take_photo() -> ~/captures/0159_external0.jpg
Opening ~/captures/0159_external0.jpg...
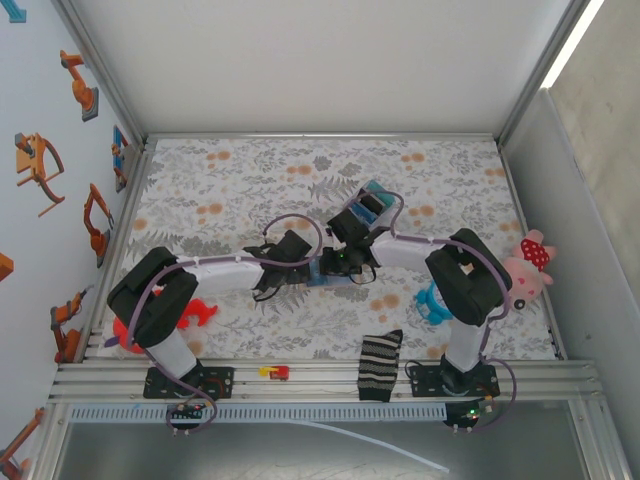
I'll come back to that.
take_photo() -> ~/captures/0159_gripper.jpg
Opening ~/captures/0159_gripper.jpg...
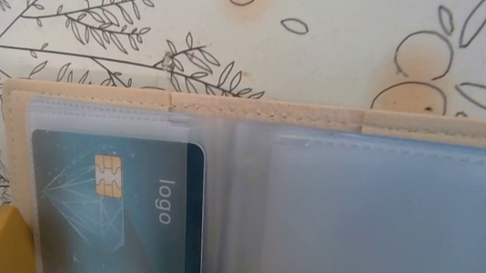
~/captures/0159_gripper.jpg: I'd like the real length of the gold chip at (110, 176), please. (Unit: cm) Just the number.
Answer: 1.1
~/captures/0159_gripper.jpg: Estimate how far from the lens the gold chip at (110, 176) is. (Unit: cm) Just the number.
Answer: 9.5
